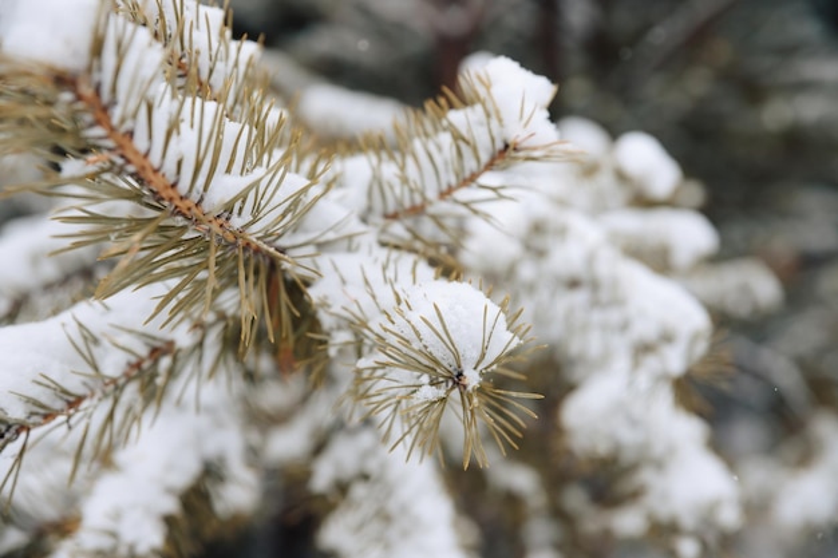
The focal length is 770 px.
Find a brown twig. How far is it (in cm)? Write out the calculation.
Pixel: (165, 182)
Edges: (74, 86), (283, 254)
Span in pixels = √((283 − 74)² + (254 − 86)²) = 268 px
True span ≈ 10.1 cm
Depth = focal length × true span / span in pixels = 770 × 10.1 / 268 = 29.0 cm
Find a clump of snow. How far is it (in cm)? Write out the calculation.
Pixel: (661, 236)
Edges: (600, 222), (718, 246)
Span in pixels = √((718 − 600)² + (246 − 222)²) = 120 px
True span ≈ 9.5 cm
Depth = focal length × true span / span in pixels = 770 × 9.5 / 120 = 61.0 cm
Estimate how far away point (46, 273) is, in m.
0.53
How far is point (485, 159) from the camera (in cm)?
36.1
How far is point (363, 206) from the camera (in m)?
0.39
